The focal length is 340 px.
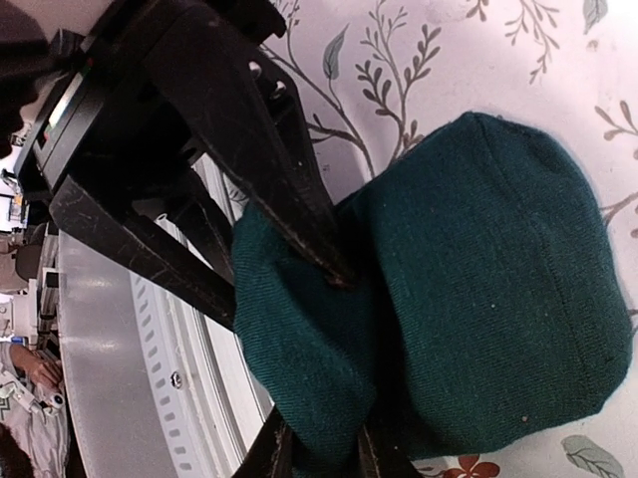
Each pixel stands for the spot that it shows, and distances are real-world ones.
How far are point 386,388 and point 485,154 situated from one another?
6.8 cm

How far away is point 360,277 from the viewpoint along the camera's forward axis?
90mm

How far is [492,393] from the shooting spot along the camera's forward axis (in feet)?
0.23

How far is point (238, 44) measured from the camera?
0.219 ft

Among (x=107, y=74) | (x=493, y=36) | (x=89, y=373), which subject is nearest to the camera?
(x=107, y=74)

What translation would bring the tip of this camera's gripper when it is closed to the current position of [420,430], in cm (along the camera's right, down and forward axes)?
(2.6, 0.1, -1.3)

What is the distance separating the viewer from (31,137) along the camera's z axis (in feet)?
0.25

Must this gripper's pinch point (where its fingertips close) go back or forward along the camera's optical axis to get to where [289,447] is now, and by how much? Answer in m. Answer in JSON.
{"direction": "back", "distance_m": 0.024}

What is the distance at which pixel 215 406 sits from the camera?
0.498 ft

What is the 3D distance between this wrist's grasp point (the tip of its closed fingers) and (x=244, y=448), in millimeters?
74

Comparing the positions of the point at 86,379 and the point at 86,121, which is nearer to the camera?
the point at 86,121

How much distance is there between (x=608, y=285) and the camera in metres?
0.06

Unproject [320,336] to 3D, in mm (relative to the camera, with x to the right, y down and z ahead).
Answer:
(0, 23, 76)

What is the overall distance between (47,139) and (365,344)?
10.7cm

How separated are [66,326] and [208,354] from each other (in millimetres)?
435

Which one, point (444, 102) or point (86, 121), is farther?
point (444, 102)

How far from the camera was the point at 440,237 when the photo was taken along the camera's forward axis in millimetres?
83

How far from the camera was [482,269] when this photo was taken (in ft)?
0.25

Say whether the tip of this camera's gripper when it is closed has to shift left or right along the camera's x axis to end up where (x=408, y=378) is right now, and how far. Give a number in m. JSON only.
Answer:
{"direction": "right", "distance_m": 0.021}

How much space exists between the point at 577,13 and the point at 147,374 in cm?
29.4

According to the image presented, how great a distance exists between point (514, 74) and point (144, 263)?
0.12 metres

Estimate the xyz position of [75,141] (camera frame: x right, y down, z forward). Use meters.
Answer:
(-0.065, -0.025, 0.072)

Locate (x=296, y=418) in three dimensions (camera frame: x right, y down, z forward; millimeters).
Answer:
(-6, 42, 70)

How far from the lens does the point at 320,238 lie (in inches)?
3.27

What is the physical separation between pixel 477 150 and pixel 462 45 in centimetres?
4.5

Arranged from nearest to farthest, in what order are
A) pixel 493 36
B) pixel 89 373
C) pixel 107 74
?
pixel 107 74 < pixel 493 36 < pixel 89 373
